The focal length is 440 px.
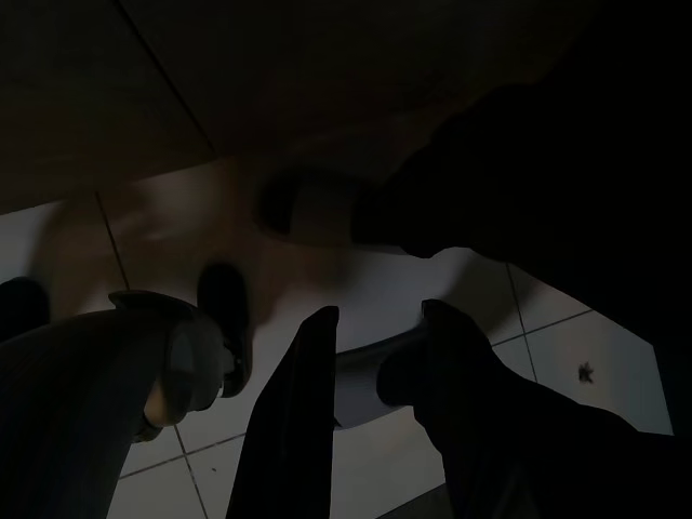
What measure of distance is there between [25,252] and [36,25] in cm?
43.8

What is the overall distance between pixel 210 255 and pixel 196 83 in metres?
0.298

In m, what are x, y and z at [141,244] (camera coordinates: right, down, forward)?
(-0.272, -0.009, 0.577)

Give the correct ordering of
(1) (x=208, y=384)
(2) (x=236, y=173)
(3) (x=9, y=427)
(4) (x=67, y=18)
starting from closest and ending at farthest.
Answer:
(3) (x=9, y=427) → (4) (x=67, y=18) → (1) (x=208, y=384) → (2) (x=236, y=173)

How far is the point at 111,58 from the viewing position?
0.876 feet

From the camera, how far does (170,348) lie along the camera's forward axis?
287mm

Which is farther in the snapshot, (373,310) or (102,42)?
(373,310)

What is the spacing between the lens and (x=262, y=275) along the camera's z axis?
60.3 cm

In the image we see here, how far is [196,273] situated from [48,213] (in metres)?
0.198

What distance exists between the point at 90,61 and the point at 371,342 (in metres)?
0.487

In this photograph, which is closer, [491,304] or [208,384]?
[208,384]

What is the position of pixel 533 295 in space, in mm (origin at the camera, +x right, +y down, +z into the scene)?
(294, 70, 686)

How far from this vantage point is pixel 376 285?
633mm

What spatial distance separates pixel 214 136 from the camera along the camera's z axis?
0.469 metres

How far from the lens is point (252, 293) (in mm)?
603

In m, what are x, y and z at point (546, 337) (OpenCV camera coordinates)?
(0.318, 0.138, 0.693)

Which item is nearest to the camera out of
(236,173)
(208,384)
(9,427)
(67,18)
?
(9,427)

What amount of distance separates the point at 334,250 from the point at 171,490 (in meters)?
0.406

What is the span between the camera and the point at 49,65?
25.6 cm

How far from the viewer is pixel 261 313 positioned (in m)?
0.607

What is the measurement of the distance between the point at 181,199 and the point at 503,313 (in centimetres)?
50.2

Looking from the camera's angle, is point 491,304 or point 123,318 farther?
point 491,304

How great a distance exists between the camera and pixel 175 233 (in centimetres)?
58.2
